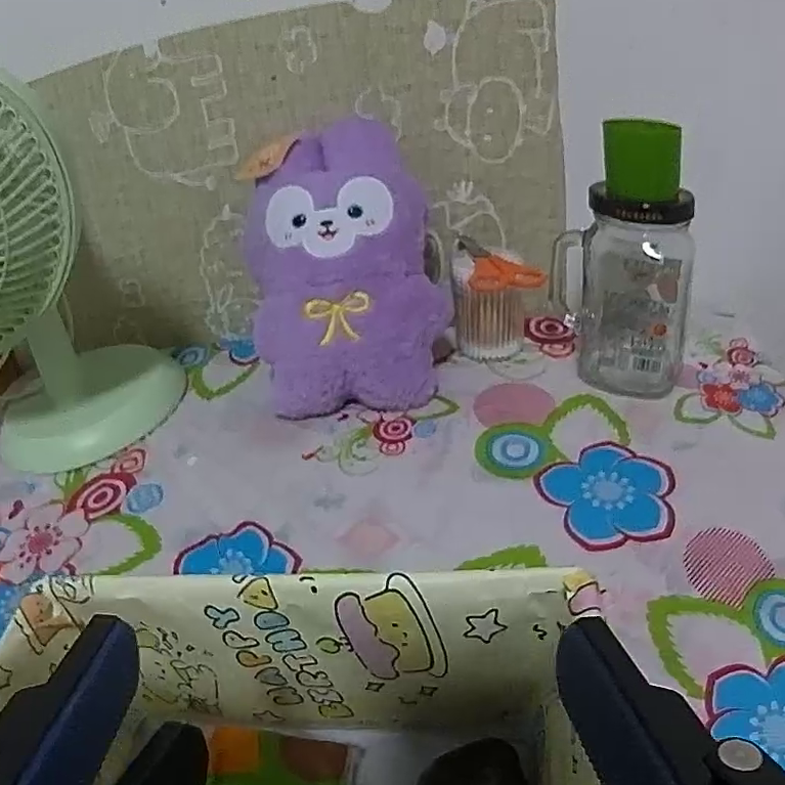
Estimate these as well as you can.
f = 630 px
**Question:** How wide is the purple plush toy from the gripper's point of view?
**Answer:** 12.1 centimeters.

